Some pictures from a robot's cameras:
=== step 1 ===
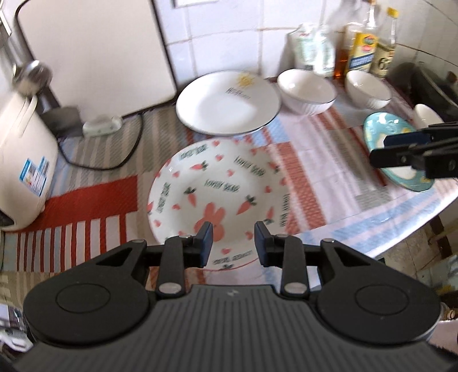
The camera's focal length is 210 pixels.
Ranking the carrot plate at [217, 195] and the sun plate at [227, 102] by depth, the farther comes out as the sun plate.
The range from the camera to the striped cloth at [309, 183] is 327 millimetres.
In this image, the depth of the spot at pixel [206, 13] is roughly 322 millimetres.
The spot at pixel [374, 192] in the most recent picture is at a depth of 311 millimetres.
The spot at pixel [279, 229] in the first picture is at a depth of 261 millimetres.
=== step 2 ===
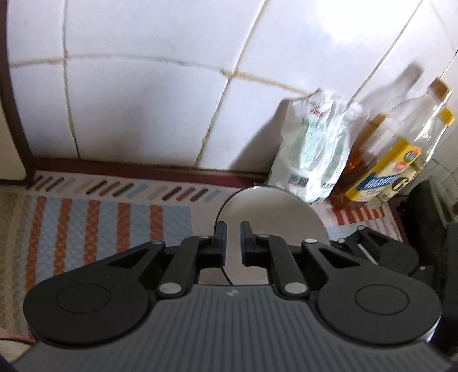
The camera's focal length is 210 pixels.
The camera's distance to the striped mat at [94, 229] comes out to 173 millimetres.
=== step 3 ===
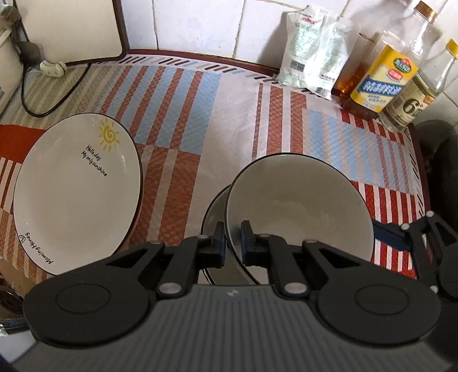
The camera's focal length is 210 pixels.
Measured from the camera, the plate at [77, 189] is 218 millimetres away.
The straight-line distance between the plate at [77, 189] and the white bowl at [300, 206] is 256 millimetres.
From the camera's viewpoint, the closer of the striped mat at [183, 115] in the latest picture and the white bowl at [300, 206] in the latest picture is the white bowl.
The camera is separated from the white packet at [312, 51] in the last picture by 276 millimetres.
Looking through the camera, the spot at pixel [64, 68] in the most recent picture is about 278 millimetres away.
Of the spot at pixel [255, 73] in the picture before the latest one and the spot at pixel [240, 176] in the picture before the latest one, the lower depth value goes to the spot at pixel [255, 73] in the picture before the latest one.
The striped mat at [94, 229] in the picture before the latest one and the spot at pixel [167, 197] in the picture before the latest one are 87 millimetres apart.
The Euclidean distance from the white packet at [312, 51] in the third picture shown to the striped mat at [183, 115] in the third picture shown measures 223 millimetres.
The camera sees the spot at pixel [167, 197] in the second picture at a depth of 226 millimetres.
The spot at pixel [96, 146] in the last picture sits 236 millimetres from the camera.
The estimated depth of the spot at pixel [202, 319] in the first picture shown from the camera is 47 millimetres.
